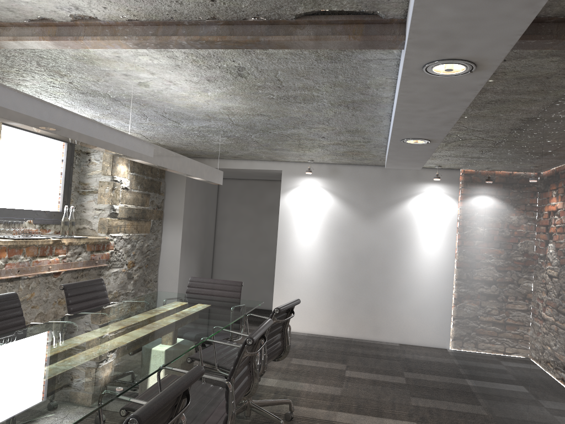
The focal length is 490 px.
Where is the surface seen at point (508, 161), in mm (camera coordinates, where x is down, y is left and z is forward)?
(-383, -1717, 3709)

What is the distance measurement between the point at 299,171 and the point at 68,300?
11.8ft

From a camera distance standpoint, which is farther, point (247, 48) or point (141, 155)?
point (141, 155)

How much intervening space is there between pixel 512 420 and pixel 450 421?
47 centimetres

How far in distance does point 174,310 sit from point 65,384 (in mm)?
1541

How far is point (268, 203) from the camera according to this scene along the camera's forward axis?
25.2 feet

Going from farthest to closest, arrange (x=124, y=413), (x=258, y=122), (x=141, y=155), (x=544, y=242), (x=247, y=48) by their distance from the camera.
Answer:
(x=258, y=122)
(x=544, y=242)
(x=141, y=155)
(x=124, y=413)
(x=247, y=48)

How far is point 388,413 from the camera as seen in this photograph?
3.61 meters

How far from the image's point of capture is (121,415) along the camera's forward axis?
219cm

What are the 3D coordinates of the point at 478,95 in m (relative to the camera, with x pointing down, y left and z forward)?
(-0.67, -1.11, 2.79)

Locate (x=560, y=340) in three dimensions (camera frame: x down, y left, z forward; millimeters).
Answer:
(657, -1419, 2494)

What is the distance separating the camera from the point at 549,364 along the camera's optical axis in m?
2.62

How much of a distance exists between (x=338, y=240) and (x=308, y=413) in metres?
2.87

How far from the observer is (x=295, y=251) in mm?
6208

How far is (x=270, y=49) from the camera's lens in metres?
2.30

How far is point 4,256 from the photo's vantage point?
3.74 metres

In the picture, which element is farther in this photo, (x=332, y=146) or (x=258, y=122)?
(x=332, y=146)

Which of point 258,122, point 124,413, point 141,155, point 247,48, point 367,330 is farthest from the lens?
point 367,330

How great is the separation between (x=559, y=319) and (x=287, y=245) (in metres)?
3.95

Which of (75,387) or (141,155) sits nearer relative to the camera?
(75,387)

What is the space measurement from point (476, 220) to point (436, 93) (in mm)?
2729

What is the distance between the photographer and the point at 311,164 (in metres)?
6.21

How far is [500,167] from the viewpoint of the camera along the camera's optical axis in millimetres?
3950
